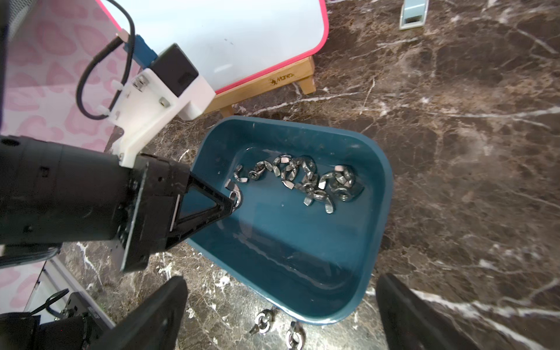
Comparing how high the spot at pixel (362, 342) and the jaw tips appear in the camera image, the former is lower.
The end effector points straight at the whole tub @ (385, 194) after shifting 9 cm to the right and 0 cm up.
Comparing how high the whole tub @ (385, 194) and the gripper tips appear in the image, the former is higher.
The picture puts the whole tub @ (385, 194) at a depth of 16 cm.
